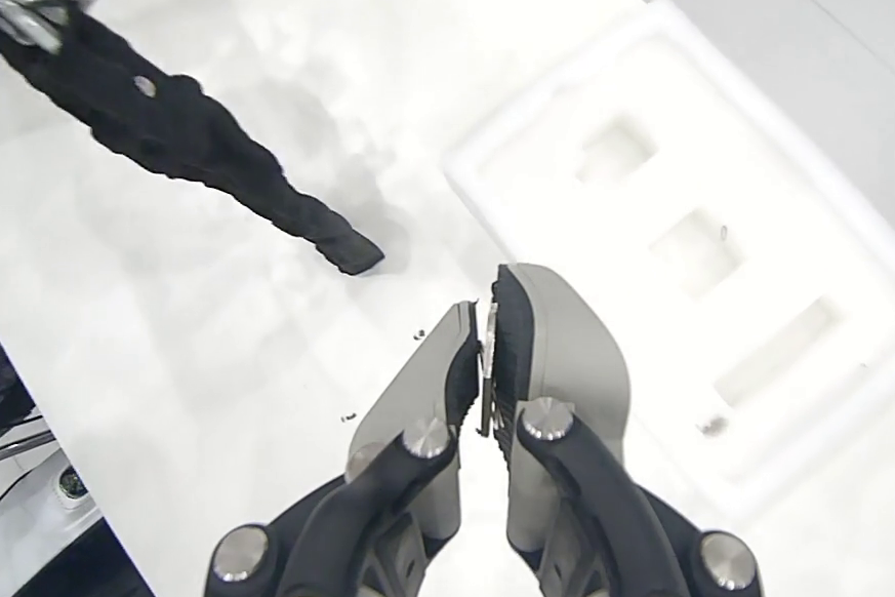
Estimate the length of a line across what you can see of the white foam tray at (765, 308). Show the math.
True span ≈ 31.6 cm
Edge pixels: (545, 77), (851, 431)
Span in pixels = √((851 - 545)² + (431 - 77)²) = 468 px
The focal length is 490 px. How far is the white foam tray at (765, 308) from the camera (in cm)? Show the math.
Depth = focal length · true span / span in pixels = 490 · 31.6 / 468 = 33.1 cm
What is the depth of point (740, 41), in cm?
102.3
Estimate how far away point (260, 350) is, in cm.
38.1
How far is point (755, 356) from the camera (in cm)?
31.9
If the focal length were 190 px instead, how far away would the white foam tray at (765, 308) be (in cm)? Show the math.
Depth = focal length · true span / span in pixels = 190 · 31.6 / 468 = 12.8 cm
